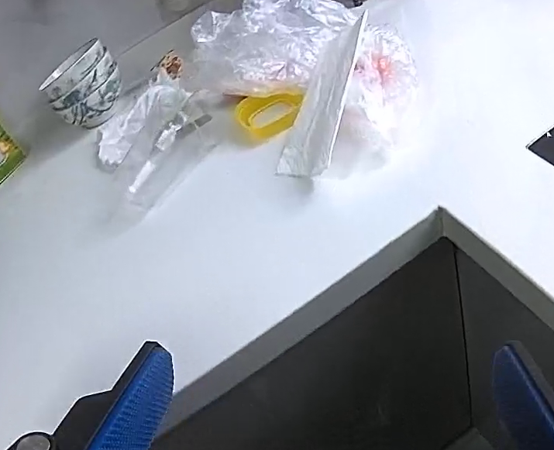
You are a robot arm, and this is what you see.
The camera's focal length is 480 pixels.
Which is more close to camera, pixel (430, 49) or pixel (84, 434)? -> pixel (84, 434)
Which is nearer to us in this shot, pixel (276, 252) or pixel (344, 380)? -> pixel (276, 252)
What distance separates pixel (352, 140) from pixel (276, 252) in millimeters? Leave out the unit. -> 135
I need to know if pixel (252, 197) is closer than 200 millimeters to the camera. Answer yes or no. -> no
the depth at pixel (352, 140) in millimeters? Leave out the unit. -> 436
